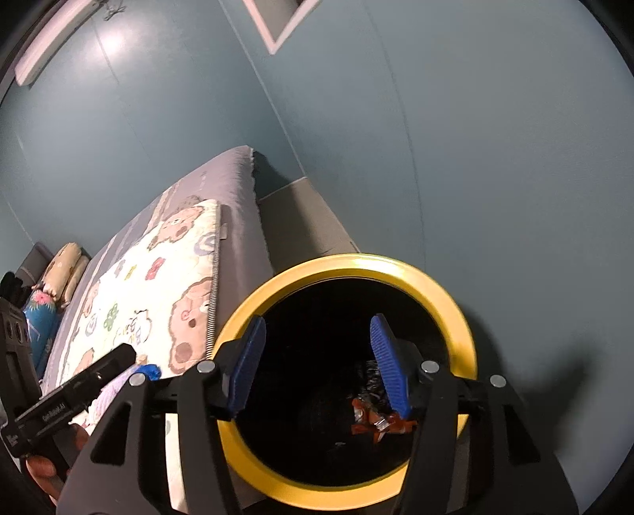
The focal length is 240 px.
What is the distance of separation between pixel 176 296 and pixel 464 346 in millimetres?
472

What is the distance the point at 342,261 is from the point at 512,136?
0.224m

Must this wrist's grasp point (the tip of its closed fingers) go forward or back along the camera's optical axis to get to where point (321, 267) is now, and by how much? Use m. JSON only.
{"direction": "forward", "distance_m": 0.165}

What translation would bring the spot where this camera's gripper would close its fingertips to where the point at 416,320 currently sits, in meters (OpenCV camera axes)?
(0.105, 0.033, 0.116)

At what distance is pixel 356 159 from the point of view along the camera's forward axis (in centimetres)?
50.6

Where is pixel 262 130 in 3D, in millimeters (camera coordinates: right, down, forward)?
(-395, -880, 1503)

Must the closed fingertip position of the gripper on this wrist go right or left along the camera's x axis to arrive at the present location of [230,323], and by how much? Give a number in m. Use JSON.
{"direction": "left", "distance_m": 0.109}

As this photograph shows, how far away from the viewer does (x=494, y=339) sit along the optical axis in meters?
0.253

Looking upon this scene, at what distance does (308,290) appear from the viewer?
299mm

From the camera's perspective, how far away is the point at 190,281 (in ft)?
1.425

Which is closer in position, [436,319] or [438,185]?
[436,319]

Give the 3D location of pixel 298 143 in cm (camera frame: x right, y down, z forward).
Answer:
(-11.7, -64.3, 127.5)

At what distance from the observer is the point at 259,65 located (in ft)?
3.314

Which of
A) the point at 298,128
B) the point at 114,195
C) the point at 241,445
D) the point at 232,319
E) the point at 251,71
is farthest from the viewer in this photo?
the point at 114,195

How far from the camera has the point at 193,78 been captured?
3.676 ft

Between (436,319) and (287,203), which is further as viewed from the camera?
(287,203)

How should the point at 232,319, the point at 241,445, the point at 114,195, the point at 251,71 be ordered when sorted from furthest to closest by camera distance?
the point at 114,195 → the point at 251,71 → the point at 232,319 → the point at 241,445

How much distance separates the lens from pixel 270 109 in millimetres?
1427

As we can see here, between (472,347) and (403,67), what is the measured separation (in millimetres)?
272

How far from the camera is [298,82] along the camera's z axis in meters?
0.579

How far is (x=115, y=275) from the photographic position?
0.664m

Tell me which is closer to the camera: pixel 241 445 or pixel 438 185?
pixel 241 445

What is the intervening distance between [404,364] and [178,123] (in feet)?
5.961

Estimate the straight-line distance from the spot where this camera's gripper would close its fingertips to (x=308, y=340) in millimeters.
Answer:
220

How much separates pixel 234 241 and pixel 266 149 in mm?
1249

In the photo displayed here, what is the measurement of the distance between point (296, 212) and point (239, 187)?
0.602 m

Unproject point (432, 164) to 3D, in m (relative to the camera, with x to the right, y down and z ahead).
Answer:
(0.132, -0.106, 0.247)
